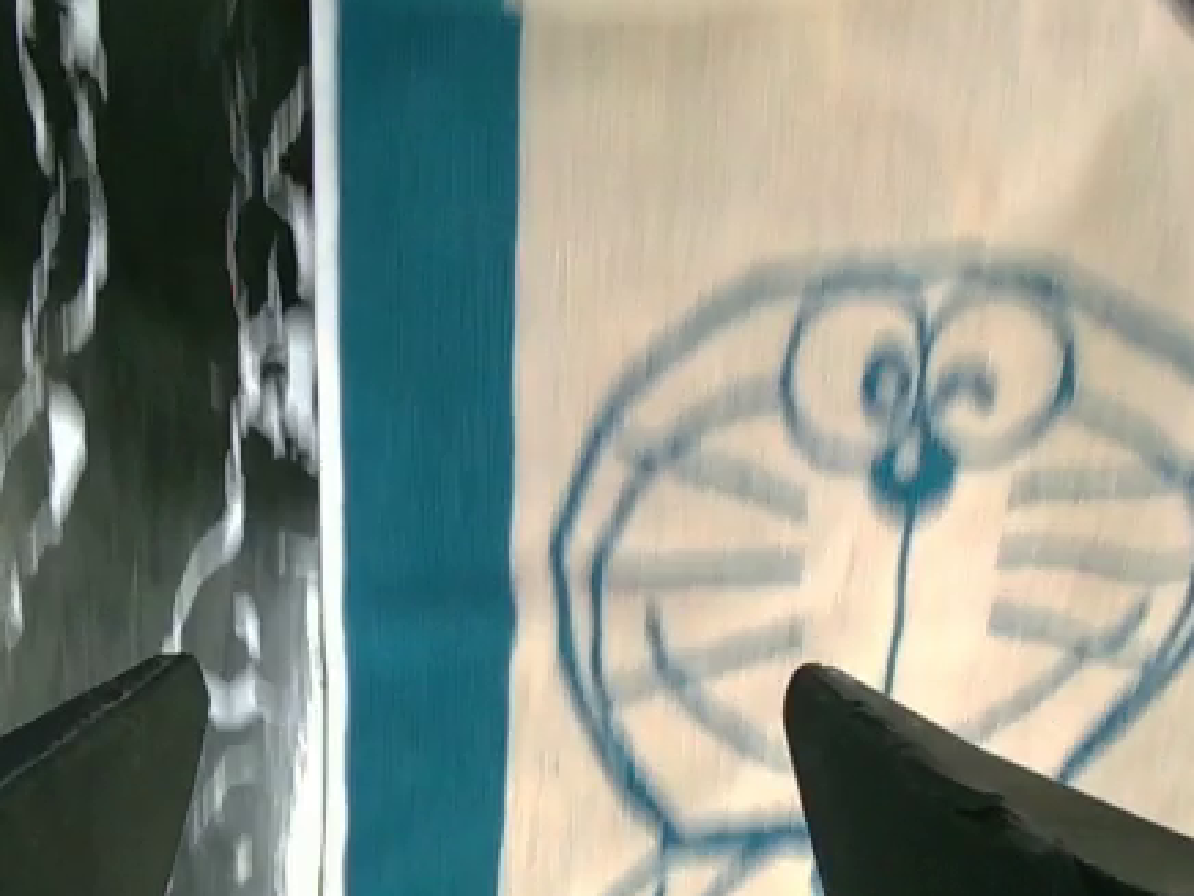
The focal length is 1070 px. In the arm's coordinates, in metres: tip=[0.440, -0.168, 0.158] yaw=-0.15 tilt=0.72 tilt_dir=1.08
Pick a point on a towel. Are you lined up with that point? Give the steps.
Towel: pixel (828, 275)
Going straight down, the gripper lands at: (350, 527)
Gap right in the image: about 0.136 m
Gap up in the image: about 0.069 m
Image right, in the arm's axes = (cos(yaw), sin(yaw)) = (cos(-0.15), sin(-0.15)) = (0.989, -0.149)
Image up, in the arm's axes = (-sin(yaw), cos(yaw)) = (0.149, 0.989)
Move = gap right * image right + gap up * image up = 0.136 * (0.989, -0.149) + 0.069 * (0.149, 0.989) = (0.145, 0.048) m
Goal = tip + move = (0.440, -0.168) + (0.145, 0.048) = (0.585, -0.120) m
Length of the move = sqrt(0.145^2 + 0.048^2) = 0.153 m
Lined up (within 0.02 m)? 0.153 >= 0.02, so no
